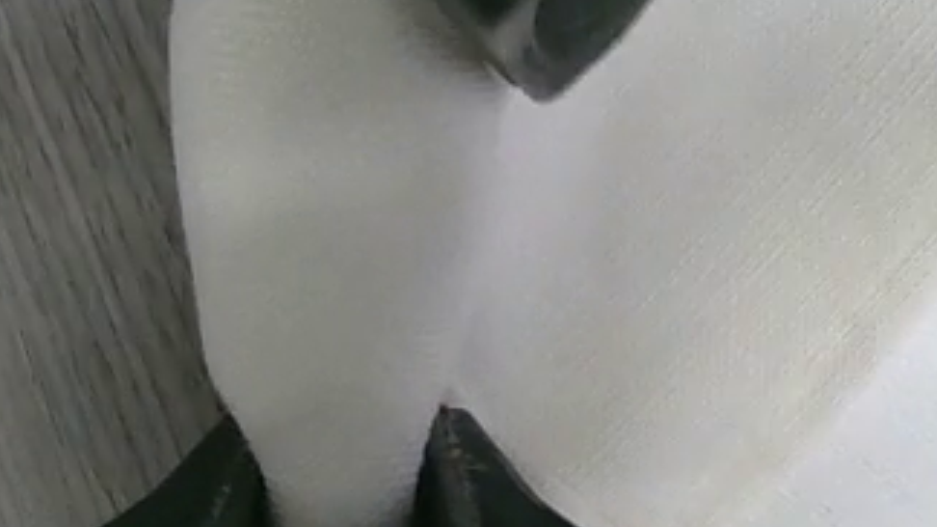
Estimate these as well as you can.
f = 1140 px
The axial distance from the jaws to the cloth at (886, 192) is 4 centimeters.
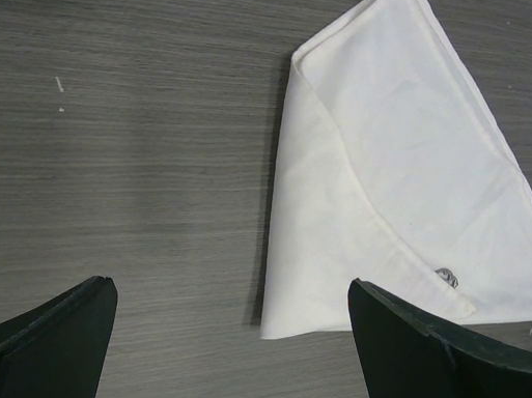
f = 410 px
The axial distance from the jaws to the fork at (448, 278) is 15 centimeters.
